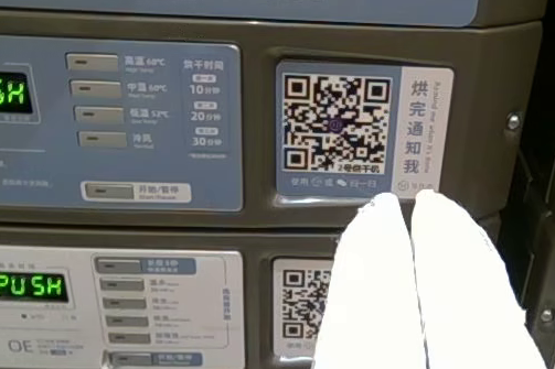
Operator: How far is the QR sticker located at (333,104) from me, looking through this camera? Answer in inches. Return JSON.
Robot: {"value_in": 16.0}
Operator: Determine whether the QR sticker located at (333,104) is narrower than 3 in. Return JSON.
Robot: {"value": true}
